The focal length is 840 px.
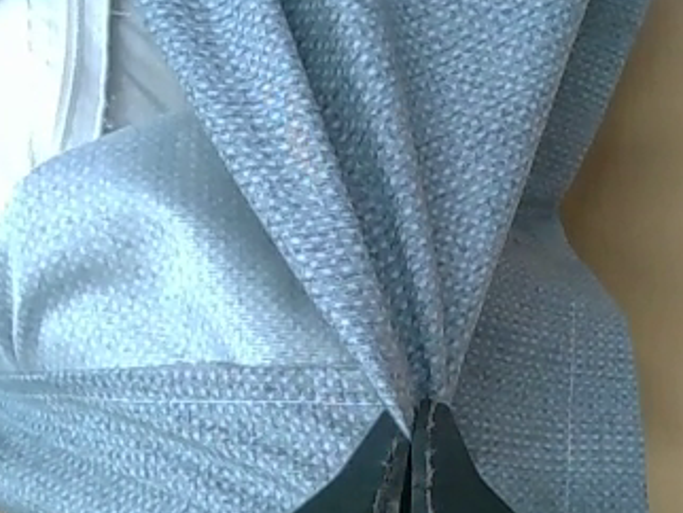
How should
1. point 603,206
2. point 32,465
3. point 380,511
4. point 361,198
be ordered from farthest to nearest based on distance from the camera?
1. point 603,206
2. point 32,465
3. point 361,198
4. point 380,511

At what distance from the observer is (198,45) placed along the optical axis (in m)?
0.152

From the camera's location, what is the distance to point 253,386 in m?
0.162

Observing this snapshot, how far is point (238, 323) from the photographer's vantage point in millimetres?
170

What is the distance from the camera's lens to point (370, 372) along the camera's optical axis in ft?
0.426

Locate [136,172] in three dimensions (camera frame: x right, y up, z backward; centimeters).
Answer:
(-4.4, 1.8, -19.3)

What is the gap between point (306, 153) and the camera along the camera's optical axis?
0.460 feet

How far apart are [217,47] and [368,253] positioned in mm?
46

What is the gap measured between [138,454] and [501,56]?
0.358 ft

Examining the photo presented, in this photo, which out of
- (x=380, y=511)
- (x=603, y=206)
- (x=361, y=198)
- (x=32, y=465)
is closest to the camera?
(x=380, y=511)

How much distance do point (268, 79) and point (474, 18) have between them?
0.051 meters

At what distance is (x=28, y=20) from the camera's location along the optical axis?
22.3 centimetres

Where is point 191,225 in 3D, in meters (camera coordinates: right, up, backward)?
(-0.031, 0.006, -0.183)

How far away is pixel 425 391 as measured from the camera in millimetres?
135

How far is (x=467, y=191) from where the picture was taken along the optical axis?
0.507ft

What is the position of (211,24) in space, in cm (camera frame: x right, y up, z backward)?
(-2.2, 4.1, -15.5)

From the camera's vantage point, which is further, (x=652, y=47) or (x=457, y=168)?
(x=652, y=47)

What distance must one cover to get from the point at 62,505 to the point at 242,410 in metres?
0.053

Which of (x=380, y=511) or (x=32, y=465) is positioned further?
(x=32, y=465)

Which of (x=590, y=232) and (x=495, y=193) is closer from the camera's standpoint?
(x=495, y=193)

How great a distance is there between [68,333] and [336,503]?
114 millimetres

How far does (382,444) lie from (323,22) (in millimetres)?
81

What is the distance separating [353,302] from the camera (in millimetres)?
132
